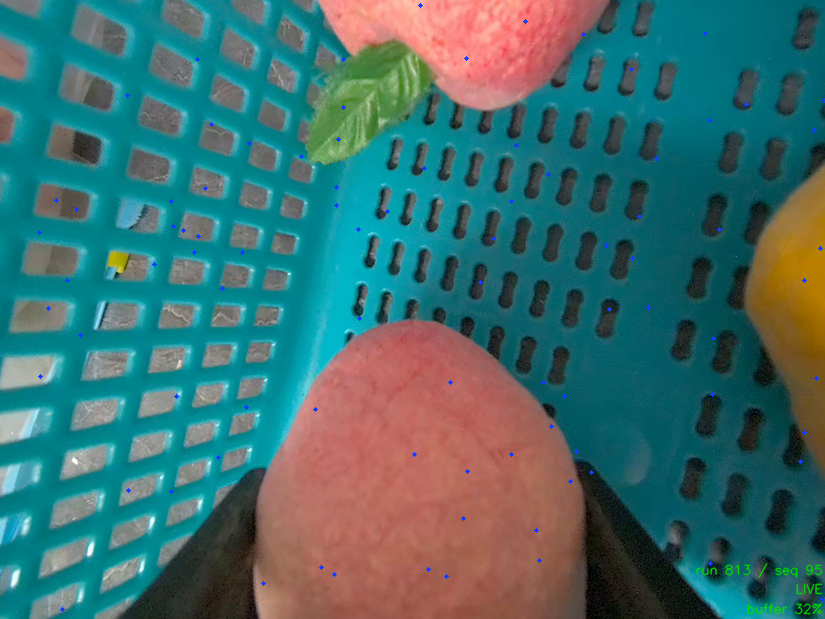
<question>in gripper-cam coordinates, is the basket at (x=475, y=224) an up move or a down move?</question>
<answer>Up.</answer>
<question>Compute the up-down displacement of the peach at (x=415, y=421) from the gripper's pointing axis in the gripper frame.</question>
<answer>31 mm up.</answer>
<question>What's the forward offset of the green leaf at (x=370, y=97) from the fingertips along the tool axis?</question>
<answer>Approx. 59 mm.</answer>
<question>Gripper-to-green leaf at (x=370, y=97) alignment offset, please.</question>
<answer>14 mm to the left, 73 mm up.</answer>
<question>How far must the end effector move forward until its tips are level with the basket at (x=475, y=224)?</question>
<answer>Approx. 57 mm.</answer>
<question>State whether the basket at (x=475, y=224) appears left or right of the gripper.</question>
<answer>Right.</answer>
